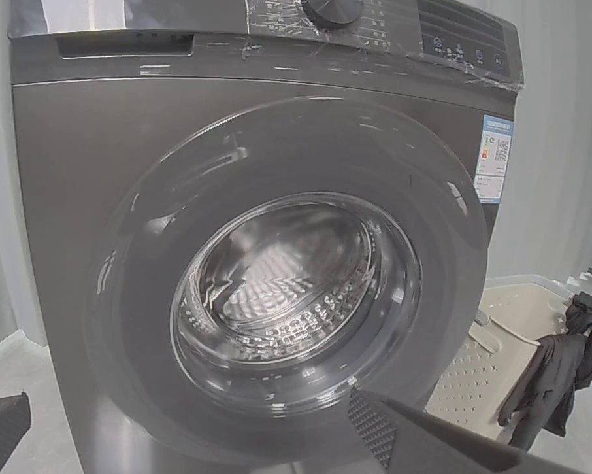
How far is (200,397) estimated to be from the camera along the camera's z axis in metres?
0.386

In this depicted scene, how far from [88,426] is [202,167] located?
1.260 feet

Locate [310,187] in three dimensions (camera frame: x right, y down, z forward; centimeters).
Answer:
(1.5, -4.6, 32.6)

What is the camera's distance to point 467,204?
377mm

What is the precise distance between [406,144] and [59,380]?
46.8 centimetres

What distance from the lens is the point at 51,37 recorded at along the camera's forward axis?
0.668 ft

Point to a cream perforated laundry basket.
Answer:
(502, 334)

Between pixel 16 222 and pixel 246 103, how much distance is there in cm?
73.4

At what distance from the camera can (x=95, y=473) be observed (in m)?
0.405

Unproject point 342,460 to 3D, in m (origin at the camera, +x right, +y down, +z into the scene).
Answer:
(0.105, 0.394, 0.567)

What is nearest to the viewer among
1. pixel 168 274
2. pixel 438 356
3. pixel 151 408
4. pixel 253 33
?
pixel 253 33

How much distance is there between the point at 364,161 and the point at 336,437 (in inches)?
14.99

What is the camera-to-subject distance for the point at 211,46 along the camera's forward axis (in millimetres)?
262

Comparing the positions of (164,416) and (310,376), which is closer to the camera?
(164,416)

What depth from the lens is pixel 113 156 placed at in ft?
0.876

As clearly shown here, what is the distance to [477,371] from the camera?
28.25 inches

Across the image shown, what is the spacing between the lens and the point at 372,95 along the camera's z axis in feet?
1.100

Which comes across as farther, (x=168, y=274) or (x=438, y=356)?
(x=438, y=356)
